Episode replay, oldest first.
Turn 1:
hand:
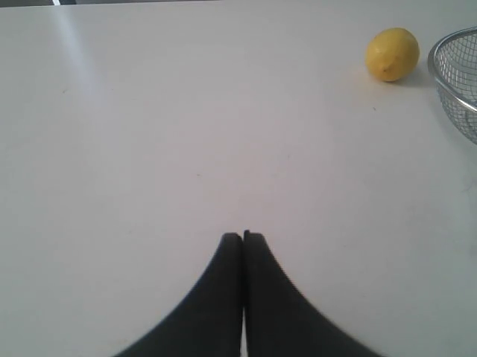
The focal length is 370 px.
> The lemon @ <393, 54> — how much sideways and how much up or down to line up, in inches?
6.1 inches to the right and 1.7 inches up should do it.
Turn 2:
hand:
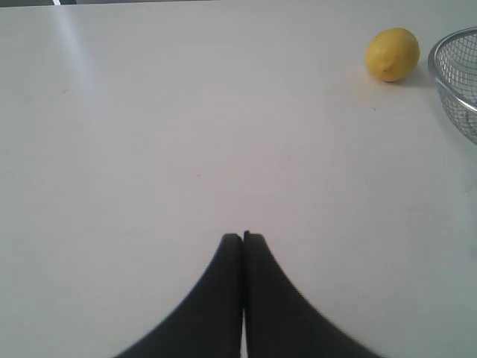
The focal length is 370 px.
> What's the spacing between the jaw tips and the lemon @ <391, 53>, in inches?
Roughly 12.8 inches.
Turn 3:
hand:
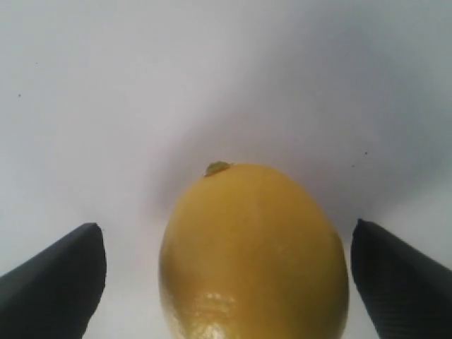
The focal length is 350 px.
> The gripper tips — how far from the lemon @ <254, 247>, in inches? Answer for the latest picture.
Around 1.4 inches, I'd say.
